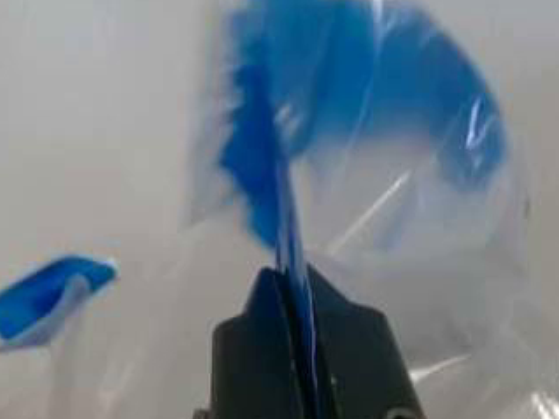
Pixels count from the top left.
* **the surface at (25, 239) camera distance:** 61 cm
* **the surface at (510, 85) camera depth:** 40 cm
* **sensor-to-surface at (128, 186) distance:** 53 cm
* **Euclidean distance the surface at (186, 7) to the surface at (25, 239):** 30 cm
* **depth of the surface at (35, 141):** 55 cm
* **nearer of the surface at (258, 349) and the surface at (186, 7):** the surface at (258, 349)
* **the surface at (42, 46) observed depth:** 50 cm
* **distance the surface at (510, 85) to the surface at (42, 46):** 38 cm
